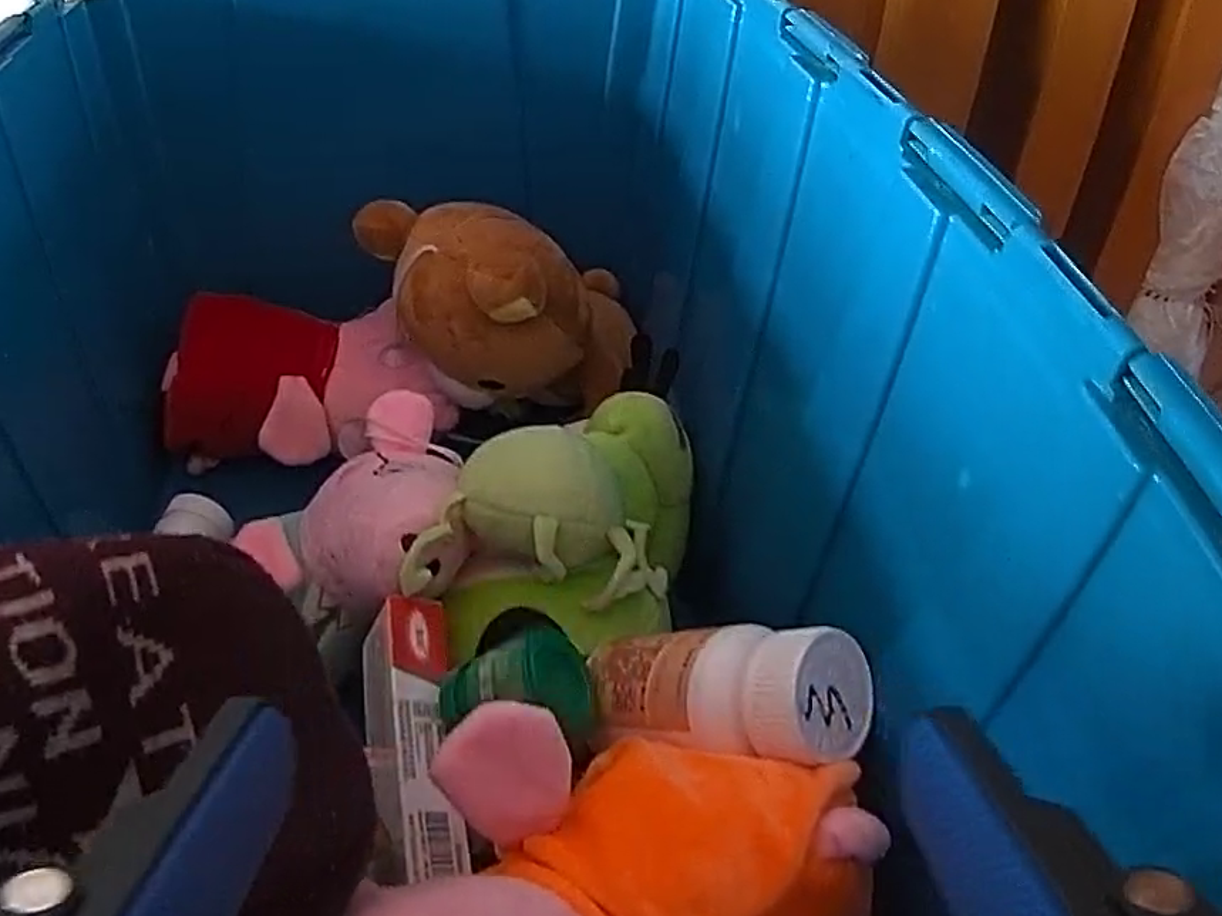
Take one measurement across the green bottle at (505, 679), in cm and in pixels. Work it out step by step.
Actual size ≈ 4.8 cm
Endpoints: (456, 671), (594, 694)
Size in the image = √((594 − 456)² + (694 − 671)²) = 140 px
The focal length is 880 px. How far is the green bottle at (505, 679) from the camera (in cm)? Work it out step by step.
Depth = focal length × actual size ÷ size in the image = 880 × 4.8 ÷ 140 = 30.2 cm
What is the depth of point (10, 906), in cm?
6.4
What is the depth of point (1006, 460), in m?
0.207
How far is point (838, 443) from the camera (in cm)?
29.9
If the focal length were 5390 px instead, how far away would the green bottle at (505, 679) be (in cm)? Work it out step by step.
Depth = focal length × actual size ÷ size in the image = 5390 × 4.8 ÷ 140 = 184.8 cm
